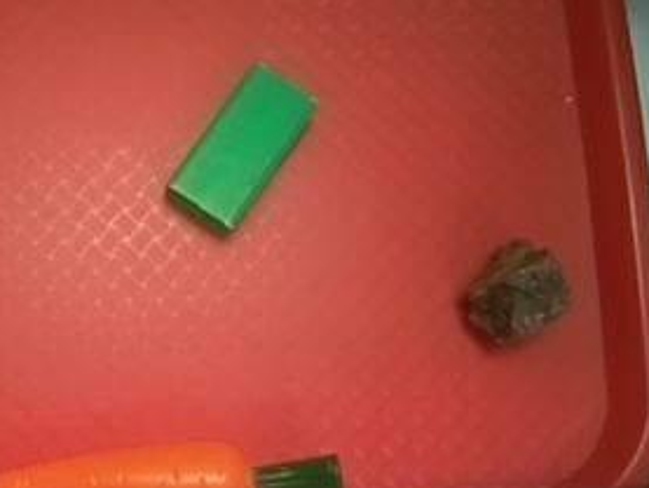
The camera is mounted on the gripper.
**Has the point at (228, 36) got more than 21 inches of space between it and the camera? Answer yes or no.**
No.

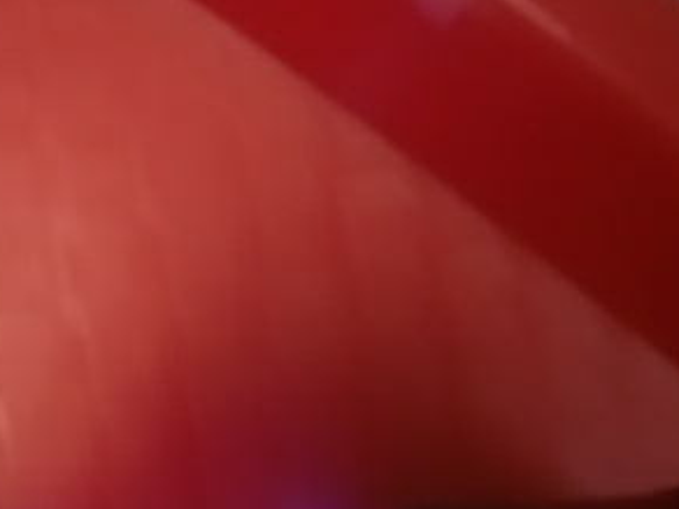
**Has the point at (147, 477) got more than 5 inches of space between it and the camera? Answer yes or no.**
No.

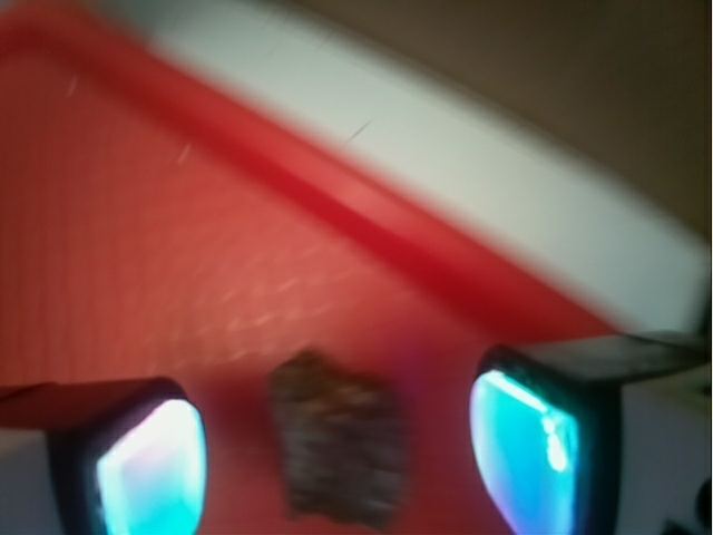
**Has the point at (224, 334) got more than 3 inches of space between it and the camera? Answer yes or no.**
Yes.

